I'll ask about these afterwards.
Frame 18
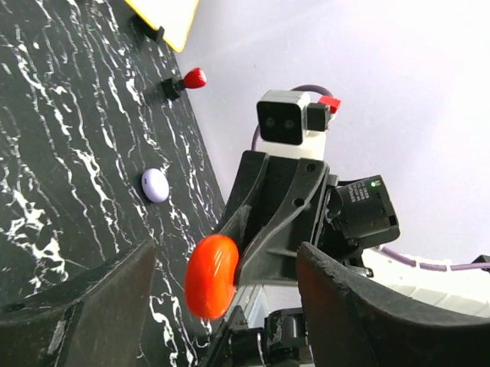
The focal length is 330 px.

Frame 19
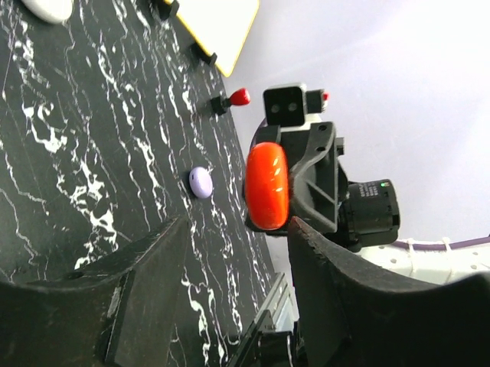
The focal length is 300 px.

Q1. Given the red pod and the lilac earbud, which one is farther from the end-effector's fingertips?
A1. lilac earbud

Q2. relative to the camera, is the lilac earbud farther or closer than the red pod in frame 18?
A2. farther

